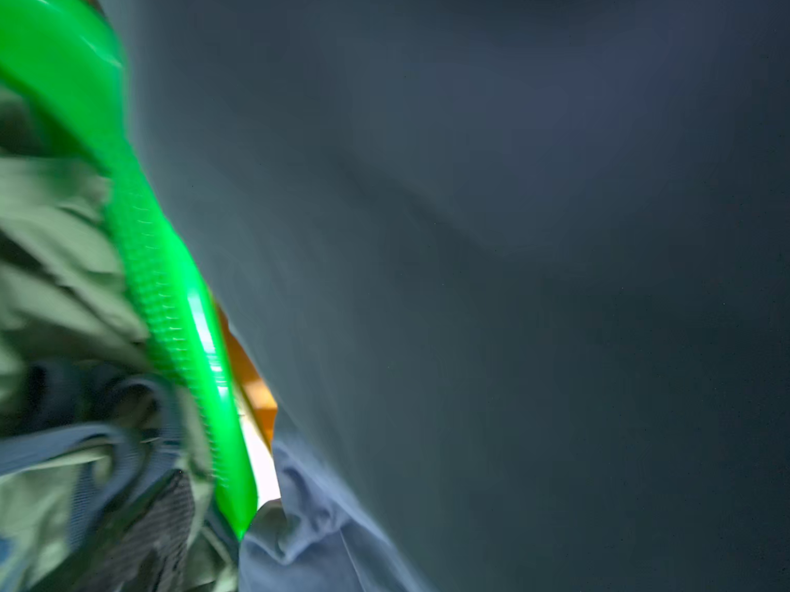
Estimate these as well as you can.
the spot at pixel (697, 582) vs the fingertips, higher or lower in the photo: lower
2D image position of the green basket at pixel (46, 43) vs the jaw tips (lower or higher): higher
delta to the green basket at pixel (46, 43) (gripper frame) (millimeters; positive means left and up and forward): (145, 109, 127)
